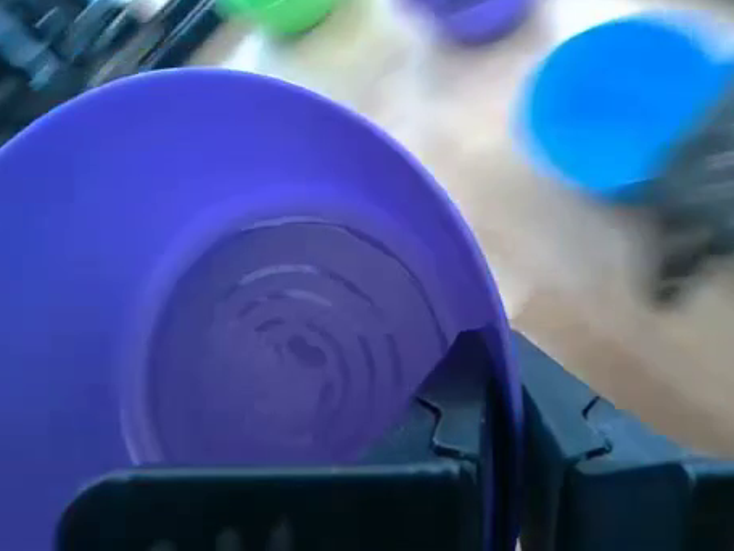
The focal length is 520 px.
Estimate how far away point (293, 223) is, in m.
0.139
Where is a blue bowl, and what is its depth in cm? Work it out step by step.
Location: (630, 82)
Edges: (560, 173), (672, 24)
Size in the image = √((672 - 560)² + (173 - 24)²) = 186 px
True size ≈ 11.0 cm
Distance = focal length × true size / size in the image = 520 × 11.0 / 186 = 30.8 cm
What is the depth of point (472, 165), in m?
0.384
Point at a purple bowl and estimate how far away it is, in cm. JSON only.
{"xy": [206, 284], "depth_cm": 14.3}
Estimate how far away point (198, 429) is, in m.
0.142
